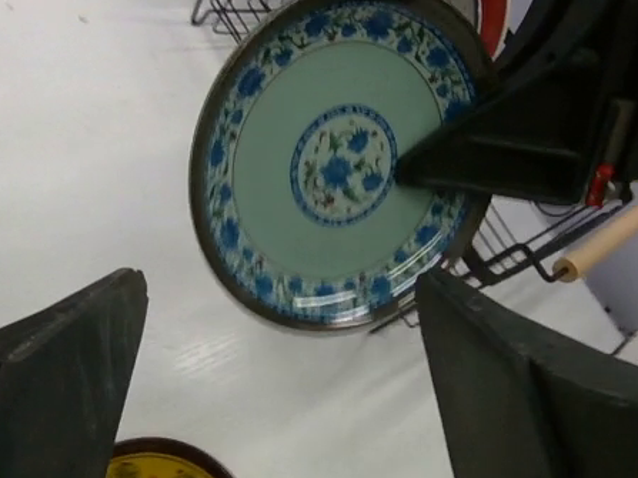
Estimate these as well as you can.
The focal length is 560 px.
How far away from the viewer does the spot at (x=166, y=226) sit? About 45.9 centimetres from the camera.
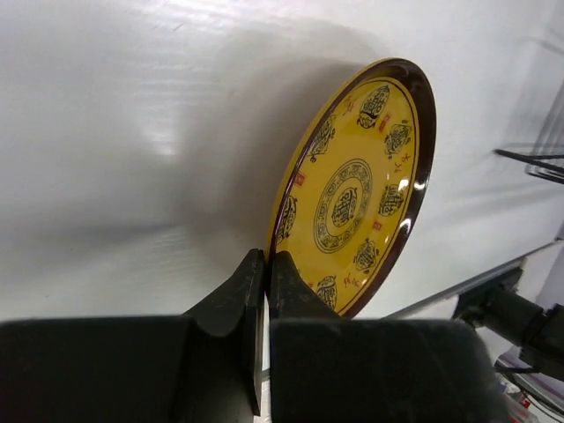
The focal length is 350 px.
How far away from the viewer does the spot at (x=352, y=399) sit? About 2.9 centimetres from the camera.
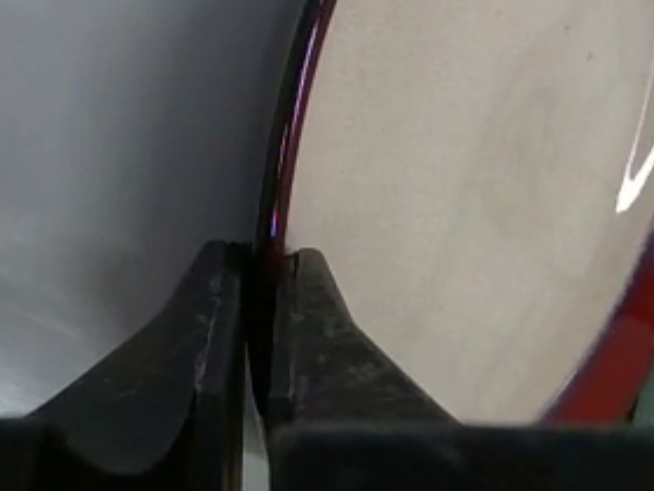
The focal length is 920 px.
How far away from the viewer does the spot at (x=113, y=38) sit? About 15.8 centimetres from the camera.
